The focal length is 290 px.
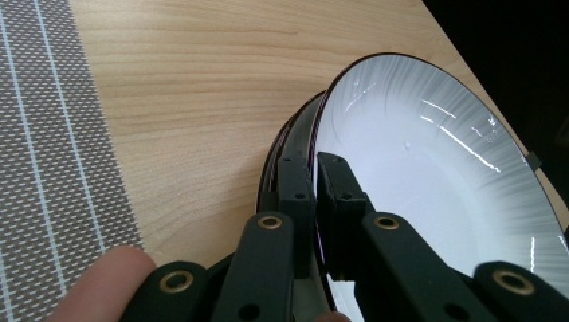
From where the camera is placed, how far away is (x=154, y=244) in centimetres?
11.1

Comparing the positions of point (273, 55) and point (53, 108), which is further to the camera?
point (273, 55)

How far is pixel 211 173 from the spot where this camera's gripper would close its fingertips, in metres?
0.050

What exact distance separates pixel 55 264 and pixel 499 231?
0.754ft

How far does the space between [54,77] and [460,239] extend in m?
0.232

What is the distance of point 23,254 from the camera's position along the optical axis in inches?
3.56

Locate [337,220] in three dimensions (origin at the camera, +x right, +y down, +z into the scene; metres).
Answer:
(0.014, 0.015, 0.076)

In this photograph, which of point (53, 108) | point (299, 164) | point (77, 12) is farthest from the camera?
point (77, 12)

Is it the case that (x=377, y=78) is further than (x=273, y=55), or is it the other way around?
(x=273, y=55)

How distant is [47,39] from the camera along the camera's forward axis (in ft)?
0.408

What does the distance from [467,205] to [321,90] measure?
0.411ft

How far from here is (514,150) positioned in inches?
7.61

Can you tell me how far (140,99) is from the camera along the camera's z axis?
0.135 m

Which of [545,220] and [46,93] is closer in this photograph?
[46,93]

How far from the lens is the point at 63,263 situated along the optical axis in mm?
94

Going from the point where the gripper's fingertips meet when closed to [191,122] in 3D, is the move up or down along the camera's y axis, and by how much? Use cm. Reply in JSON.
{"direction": "up", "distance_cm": 2.6}

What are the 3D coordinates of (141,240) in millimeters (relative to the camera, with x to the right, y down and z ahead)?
(-54, 30, 109)

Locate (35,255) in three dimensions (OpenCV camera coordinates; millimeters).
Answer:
(-79, 30, 92)

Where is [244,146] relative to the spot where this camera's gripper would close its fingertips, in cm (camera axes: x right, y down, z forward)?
(-3.1, -1.5, 4.1)

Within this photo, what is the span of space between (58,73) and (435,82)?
19.8 centimetres

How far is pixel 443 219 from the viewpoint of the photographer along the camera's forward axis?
18.3 centimetres

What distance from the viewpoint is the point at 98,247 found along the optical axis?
101 millimetres

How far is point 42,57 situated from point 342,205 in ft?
0.445

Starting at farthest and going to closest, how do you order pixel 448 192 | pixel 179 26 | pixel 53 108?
pixel 448 192 → pixel 179 26 → pixel 53 108

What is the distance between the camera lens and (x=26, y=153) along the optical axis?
0.336ft

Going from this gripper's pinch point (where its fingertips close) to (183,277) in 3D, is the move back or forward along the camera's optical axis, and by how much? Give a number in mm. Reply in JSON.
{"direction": "back", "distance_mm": 54}

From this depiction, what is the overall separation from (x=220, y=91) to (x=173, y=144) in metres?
0.045
